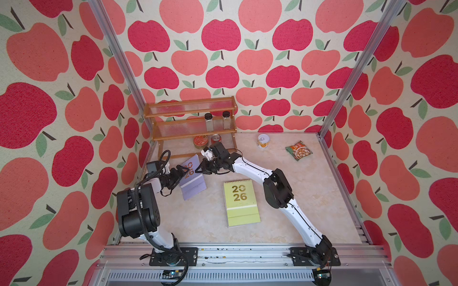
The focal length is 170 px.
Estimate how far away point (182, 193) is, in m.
0.941
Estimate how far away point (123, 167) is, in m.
0.902
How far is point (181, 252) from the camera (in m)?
0.761
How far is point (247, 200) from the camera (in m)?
0.855
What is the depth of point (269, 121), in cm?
119.3
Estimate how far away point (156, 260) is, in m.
0.743
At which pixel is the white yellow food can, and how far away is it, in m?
(263, 139), 1.113 m
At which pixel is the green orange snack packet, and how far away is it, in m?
(298, 151), 1.093 m
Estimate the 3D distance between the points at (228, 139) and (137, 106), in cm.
59.7
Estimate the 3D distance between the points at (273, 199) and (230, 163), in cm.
24.0
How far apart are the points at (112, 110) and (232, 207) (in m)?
0.733
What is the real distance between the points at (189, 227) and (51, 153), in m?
0.590
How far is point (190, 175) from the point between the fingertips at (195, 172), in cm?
4.0
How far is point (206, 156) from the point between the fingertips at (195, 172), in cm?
11.0
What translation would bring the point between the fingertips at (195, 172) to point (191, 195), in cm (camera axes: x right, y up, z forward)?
-2.1, -12.1, -1.6
